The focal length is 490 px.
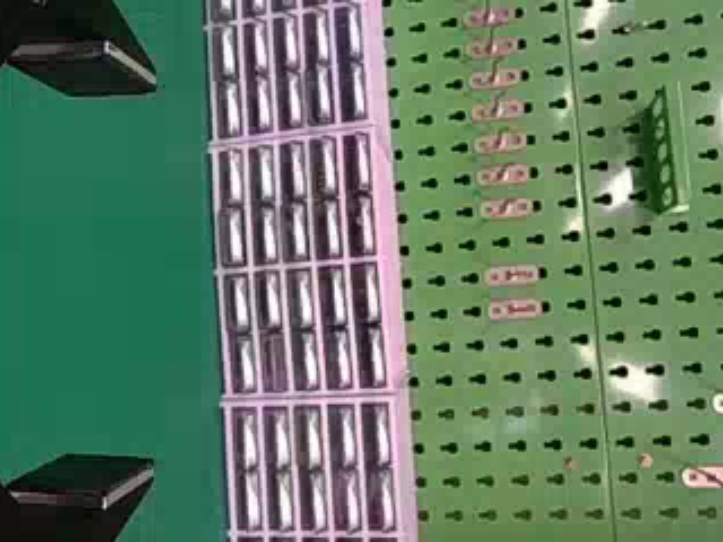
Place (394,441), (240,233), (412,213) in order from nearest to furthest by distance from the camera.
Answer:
1. (394,441)
2. (240,233)
3. (412,213)

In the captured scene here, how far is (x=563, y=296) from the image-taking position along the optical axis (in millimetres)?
689

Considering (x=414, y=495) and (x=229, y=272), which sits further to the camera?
(x=414, y=495)

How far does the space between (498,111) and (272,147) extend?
34.2cm

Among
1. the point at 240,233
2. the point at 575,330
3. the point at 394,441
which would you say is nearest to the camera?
the point at 394,441

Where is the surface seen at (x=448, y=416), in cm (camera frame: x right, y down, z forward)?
(13.1, 21.9, 72.3)

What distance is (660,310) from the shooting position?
2.159 feet

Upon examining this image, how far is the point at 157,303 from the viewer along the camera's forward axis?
1.720 ft

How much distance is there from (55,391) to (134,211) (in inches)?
7.43

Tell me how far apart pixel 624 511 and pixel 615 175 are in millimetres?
479

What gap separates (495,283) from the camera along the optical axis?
2.332 ft

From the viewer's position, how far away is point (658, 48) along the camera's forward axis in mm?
677

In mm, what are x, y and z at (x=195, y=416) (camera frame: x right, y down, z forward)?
(-190, 168, 572)

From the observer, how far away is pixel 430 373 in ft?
2.385

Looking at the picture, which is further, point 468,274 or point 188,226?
point 468,274

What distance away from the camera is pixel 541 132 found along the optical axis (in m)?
0.709

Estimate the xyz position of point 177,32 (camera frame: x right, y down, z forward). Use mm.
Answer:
(-221, -288, 603)

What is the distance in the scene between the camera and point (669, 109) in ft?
1.984

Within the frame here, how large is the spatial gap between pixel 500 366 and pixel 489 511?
0.212 meters

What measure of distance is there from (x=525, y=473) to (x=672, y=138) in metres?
0.500

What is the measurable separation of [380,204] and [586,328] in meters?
0.348

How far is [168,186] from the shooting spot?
0.559 m

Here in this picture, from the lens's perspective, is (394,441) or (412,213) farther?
(412,213)
